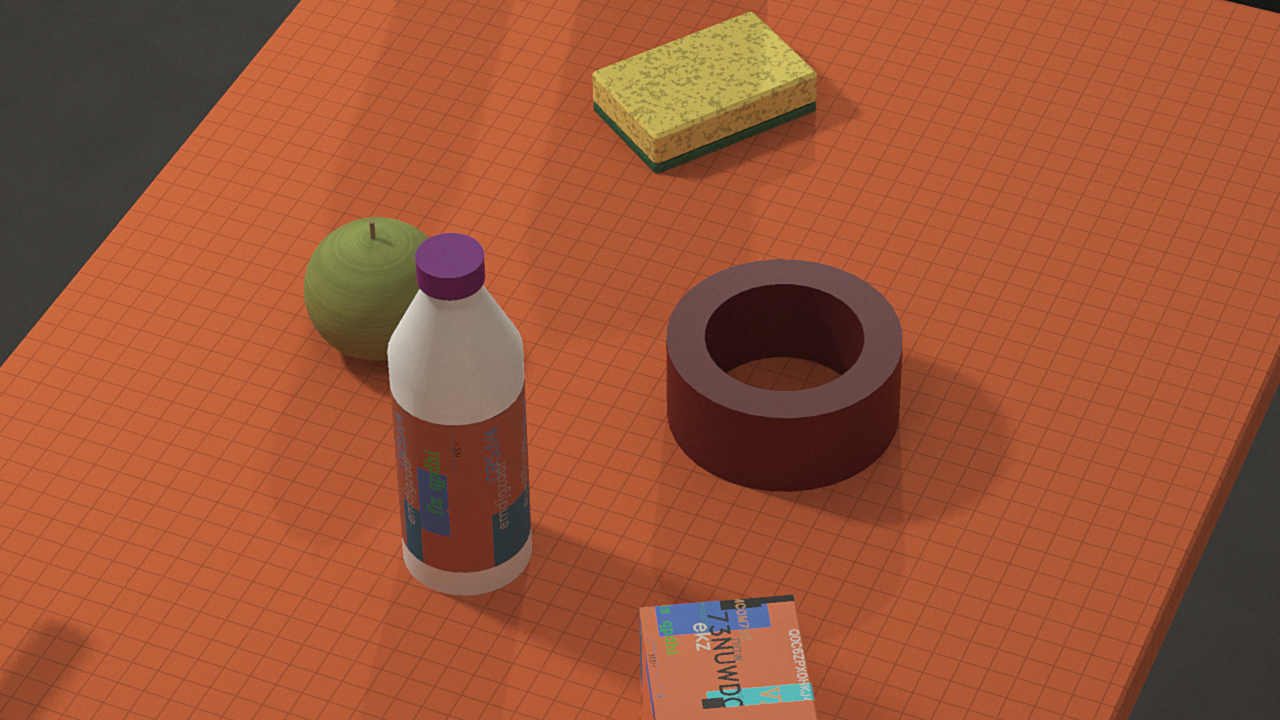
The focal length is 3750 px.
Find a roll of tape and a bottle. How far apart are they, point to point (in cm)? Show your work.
Roll of tape: pixel (783, 422), depth ~ 174.0 cm
Bottle: pixel (460, 426), depth ~ 165.1 cm
Gap in the image plane ~ 14.6 cm
Depth gap = 174.0 - 165.1 = 8.9 cm
Distance = sqrt(gap in the image plane**2 + depth gap**2) = sqrt(14.6**2 + 8.9**2) = 17.1 cm
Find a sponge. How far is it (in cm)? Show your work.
Pixel: (704, 92)
Edge pixels: (611, 128), (797, 55)
Size in the image = sqrt((797 - 611)**2 + (128 - 55)**2) = 200 px
True size ~ 10.6 cm
Distance from the camera = focal length * true size / size in the image = 3750 * 10.6 / 200 = 198.8 cm
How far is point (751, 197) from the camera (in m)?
1.930
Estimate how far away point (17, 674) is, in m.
1.690
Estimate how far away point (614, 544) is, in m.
1.746
